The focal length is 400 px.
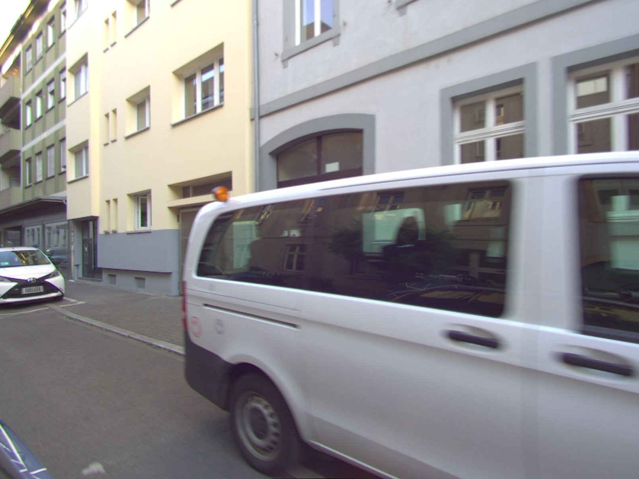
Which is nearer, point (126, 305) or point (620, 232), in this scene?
point (620, 232)

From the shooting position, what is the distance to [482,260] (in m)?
1.68

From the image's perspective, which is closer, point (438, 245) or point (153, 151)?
point (438, 245)

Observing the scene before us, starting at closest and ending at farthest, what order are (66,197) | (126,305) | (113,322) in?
(126,305) < (113,322) < (66,197)

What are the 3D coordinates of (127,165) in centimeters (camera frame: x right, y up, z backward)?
(-589, 222, -1228)

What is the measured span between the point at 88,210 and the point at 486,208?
49.3ft

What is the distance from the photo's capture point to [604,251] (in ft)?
4.44

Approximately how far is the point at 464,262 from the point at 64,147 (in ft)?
64.2

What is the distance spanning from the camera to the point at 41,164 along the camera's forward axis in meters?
19.3

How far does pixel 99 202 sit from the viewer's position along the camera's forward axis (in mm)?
13880

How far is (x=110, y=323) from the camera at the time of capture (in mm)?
13077

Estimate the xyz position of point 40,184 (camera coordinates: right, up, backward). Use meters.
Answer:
(-13.27, 2.55, -19.06)

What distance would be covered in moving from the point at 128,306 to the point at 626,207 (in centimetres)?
1009

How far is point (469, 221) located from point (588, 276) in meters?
0.49

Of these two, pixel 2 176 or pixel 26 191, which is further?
pixel 2 176

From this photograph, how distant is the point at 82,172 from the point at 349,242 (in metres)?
15.7

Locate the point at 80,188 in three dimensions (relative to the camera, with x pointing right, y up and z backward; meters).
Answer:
(-8.57, 1.80, -14.39)

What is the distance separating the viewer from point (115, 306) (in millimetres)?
9679

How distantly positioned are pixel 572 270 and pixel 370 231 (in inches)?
34.9

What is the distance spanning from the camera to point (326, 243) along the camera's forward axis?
2184 mm

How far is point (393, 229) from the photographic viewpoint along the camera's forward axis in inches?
76.4

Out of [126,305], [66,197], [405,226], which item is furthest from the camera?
[66,197]

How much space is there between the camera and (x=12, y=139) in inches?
837
